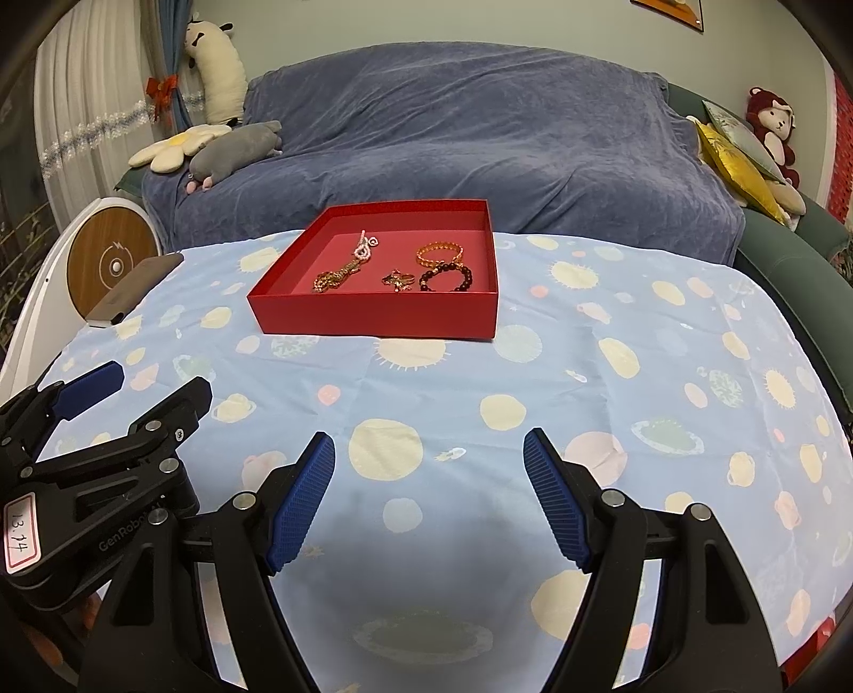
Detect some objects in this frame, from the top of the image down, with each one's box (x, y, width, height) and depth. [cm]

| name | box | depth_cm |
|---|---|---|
| gray plush toy | [187, 121, 95, 73] | 97.5 |
| red box | [248, 200, 250, 140] | 27.1 |
| gold brooch | [313, 230, 65, 63] | 38.0 |
| gold brooch | [382, 269, 33, 23] | 36.7 |

